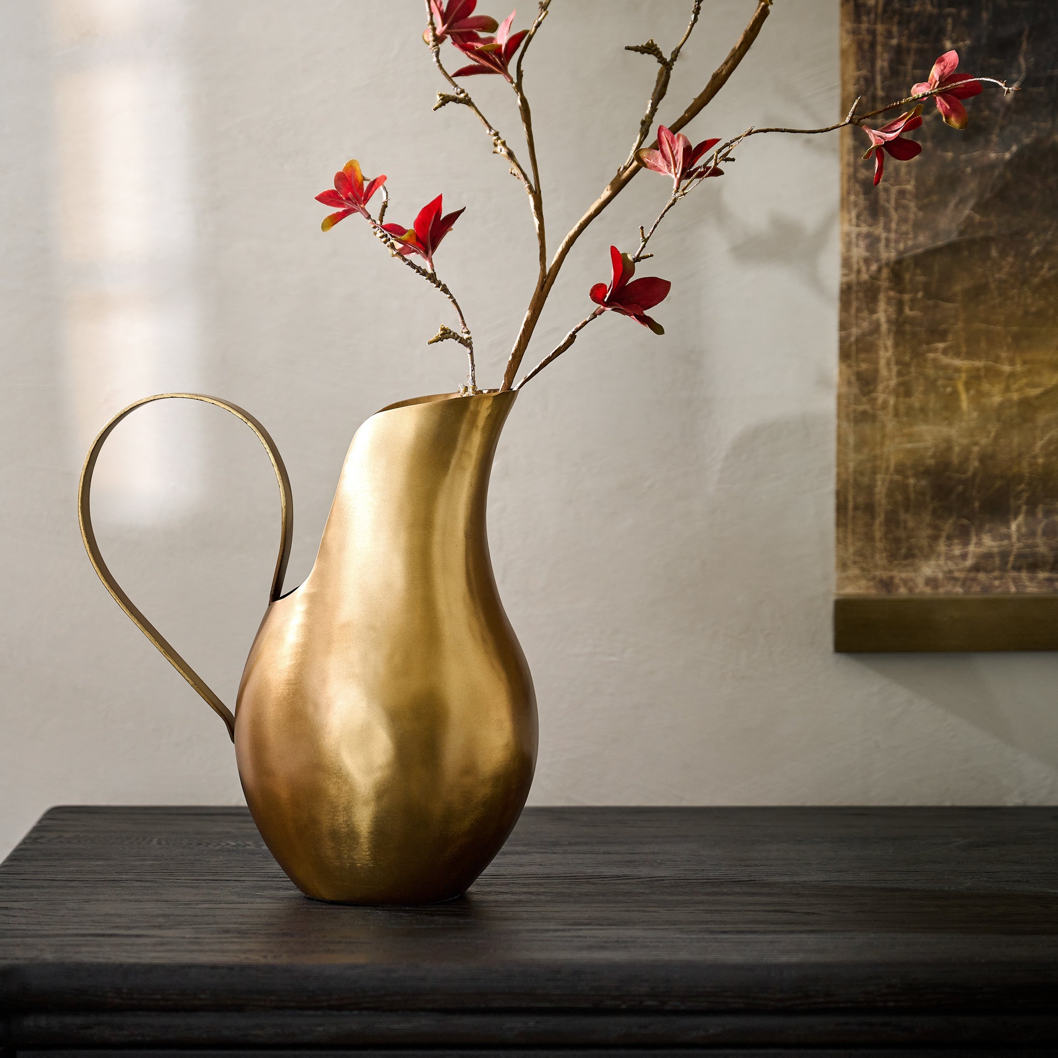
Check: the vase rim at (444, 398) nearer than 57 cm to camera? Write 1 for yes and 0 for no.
0
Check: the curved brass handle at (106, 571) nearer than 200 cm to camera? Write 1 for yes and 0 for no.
1
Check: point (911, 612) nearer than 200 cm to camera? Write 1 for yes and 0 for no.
1
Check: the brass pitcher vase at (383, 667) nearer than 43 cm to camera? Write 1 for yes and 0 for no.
0
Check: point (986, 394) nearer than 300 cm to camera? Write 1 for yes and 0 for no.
1
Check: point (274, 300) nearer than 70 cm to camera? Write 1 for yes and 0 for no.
0
